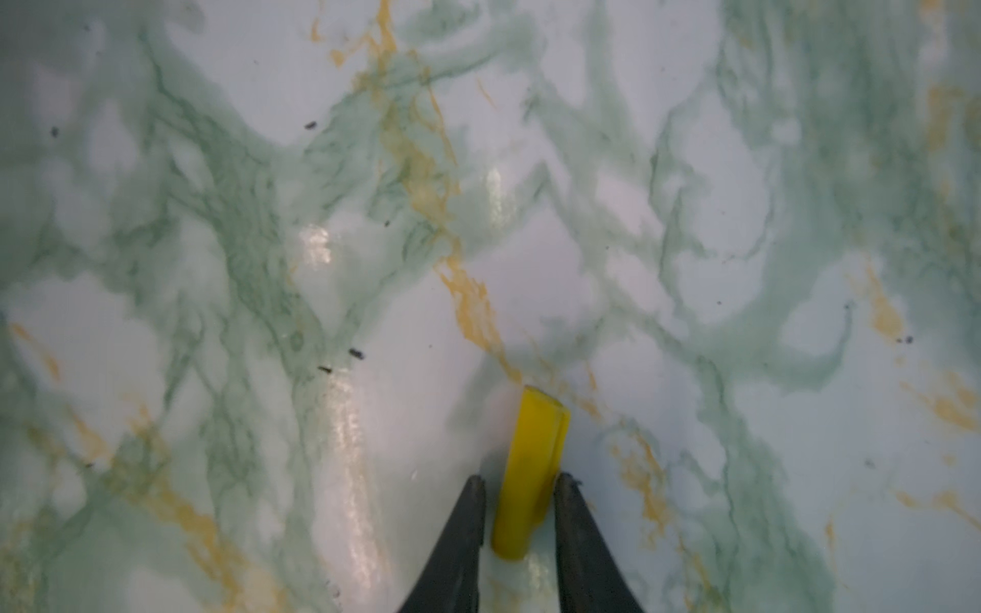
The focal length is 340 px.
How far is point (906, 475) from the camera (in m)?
0.101
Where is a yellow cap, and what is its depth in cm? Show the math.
Location: (536, 443)
Edge pixels: (510, 559), (549, 396)
Span in pixels = sqrt((549 - 510)**2 + (559 - 396)**2) = 168 px
True span ~ 4.4 cm
Depth = focal length * true span / span in pixels = 340 * 4.4 / 168 = 8.9 cm
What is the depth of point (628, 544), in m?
0.099
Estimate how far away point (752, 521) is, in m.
0.100
